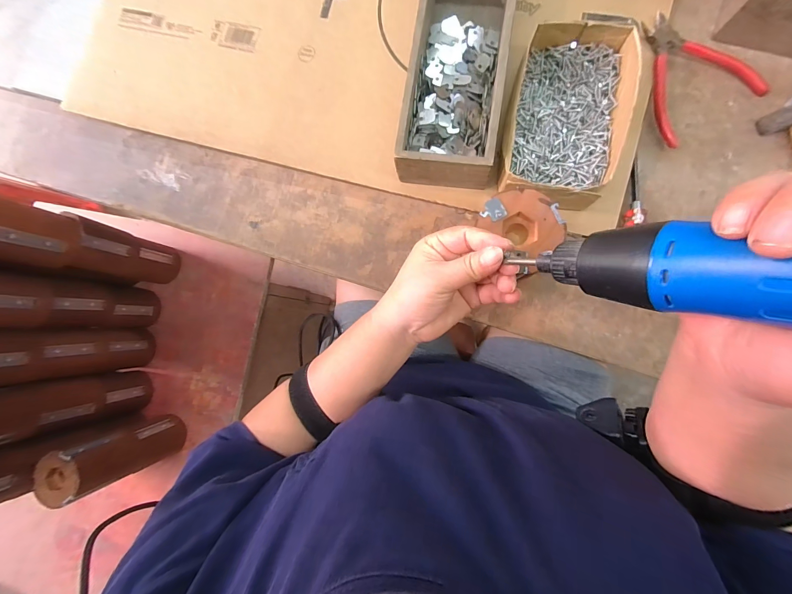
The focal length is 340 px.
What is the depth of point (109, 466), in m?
0.533
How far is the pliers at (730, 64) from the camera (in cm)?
37.9
